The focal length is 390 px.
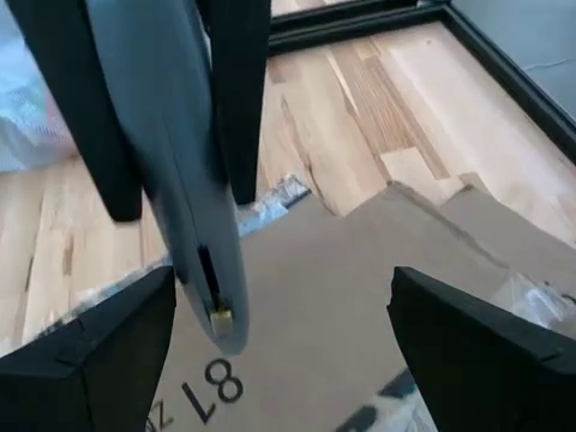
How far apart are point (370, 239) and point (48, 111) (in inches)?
15.50

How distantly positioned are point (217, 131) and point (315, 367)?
0.187 metres

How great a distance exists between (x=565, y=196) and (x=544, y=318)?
235 mm

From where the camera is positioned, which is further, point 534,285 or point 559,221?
point 559,221

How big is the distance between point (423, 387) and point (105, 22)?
0.327ft

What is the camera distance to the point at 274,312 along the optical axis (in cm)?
24.6

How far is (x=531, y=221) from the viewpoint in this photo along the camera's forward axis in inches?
15.75

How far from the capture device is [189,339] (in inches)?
9.30

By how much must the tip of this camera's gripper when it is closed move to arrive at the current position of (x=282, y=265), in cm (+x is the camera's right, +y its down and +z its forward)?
(-0.3, 1.5, 15.3)

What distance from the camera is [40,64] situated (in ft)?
0.213

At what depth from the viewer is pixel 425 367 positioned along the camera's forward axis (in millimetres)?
91

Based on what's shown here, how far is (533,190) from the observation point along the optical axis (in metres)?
0.421

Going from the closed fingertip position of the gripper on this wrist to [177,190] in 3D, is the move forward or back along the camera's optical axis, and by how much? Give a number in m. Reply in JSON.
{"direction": "back", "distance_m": 0.030}

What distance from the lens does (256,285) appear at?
25.6 cm

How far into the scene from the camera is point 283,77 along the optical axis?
21.39 inches

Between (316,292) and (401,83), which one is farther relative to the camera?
(401,83)

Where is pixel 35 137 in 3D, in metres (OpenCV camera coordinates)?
(-0.296, -0.092, 0.427)

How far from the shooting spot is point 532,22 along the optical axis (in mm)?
1990

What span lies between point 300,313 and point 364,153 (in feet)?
0.866

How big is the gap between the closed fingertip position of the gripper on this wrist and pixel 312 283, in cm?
14.9

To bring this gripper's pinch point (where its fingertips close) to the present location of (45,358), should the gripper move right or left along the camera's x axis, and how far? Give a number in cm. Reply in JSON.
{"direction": "left", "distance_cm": 3.6}

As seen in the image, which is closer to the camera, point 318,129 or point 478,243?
point 478,243

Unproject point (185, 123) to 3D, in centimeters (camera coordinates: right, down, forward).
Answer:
(-1.9, -1.7, 7.1)

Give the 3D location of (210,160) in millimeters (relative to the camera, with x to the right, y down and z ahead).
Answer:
(-16, -11, 78)

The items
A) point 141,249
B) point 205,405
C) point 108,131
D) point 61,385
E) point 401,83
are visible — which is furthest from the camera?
point 401,83

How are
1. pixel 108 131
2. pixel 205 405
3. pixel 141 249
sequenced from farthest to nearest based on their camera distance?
1. pixel 141 249
2. pixel 205 405
3. pixel 108 131
